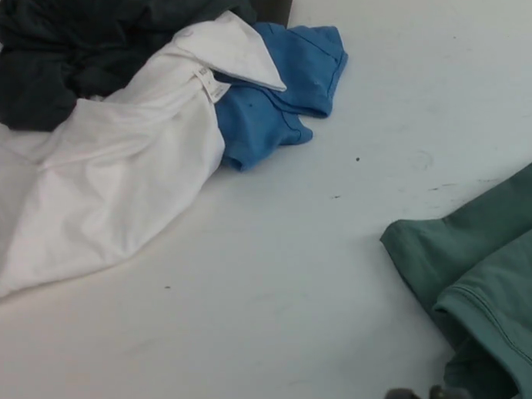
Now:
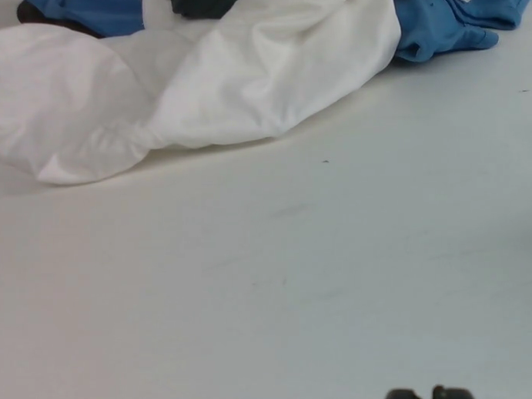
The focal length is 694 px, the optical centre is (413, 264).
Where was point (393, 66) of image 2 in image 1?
[223, 168]
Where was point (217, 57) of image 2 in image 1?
[56, 197]
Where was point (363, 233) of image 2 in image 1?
[206, 369]
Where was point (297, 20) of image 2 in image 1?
[126, 148]
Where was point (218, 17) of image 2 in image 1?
[47, 132]
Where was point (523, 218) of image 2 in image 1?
[335, 343]
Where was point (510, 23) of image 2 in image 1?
[323, 113]
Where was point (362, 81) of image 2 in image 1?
[192, 199]
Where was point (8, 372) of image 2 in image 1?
out of view
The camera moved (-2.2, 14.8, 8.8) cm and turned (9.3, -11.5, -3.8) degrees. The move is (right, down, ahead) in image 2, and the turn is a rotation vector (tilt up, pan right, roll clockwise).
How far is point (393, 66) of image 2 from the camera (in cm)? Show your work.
Match in image 1: (223, 168)
Lens distortion: small
Without the rotation = (223, 168) rotated by (-9.3, 11.5, 3.8) degrees = (371, 275)
Shift in y = 275 - 66 = 209 px
Pixels from centre = 275 - 264 = 11 px
Depth = (focal length * move down - pixels from centre * move ahead) / shift = (694 * 14.8 - 11 * 8.8) / 209 = (10271.2 - 96.8) / 209 = 10174.4 / 209 = 48.7 cm
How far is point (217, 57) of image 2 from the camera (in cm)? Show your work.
Match in image 1: (56, 197)
Lens distortion: small
Without the rotation = (56, 197) rotated by (-9.3, 11.5, 3.8) degrees = (220, 294)
Shift in y = 294 - 57 = 237 px
Pixels from centre = 294 - 264 = 30 px
Depth = (focal length * move down - pixels from centre * move ahead) / shift = (694 * 14.8 - 30 * 8.8) / 237 = (10271.2 - 264) / 237 = 10007.2 / 237 = 42.2 cm
